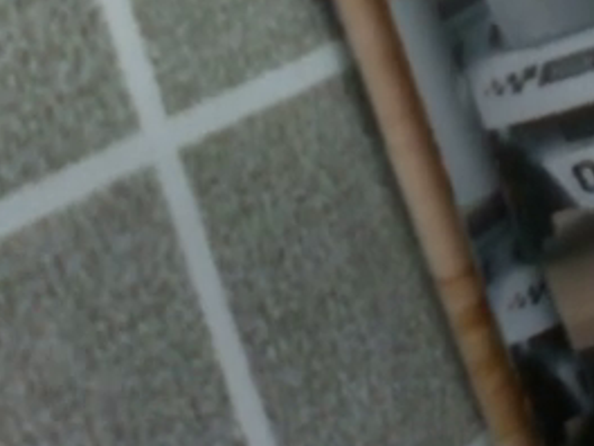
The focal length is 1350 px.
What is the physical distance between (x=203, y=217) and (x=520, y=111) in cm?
4.1

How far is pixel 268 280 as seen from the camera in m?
0.112

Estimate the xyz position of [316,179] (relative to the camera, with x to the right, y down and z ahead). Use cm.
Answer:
(0.2, -0.4, 11.6)

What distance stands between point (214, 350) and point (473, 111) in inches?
1.57

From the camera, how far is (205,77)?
10.7 centimetres

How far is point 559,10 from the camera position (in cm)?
13.4

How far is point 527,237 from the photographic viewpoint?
0.136 meters

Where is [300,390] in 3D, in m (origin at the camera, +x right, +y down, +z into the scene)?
(0.000, 0.014, 0.114)

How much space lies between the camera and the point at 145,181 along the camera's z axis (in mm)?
103

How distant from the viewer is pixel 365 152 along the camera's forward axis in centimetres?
12.0

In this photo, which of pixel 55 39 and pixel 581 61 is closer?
pixel 55 39

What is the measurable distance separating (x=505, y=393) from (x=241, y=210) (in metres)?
0.036

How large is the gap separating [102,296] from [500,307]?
1.85 inches

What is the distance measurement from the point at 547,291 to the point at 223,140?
4.3 cm

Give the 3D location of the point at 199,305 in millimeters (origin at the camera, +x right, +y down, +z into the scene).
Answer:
(-8, 6, 106)

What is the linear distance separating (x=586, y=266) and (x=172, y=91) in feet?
0.170

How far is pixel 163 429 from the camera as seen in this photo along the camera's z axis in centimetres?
10.3

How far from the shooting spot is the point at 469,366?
0.129m

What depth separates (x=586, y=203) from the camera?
13.8cm
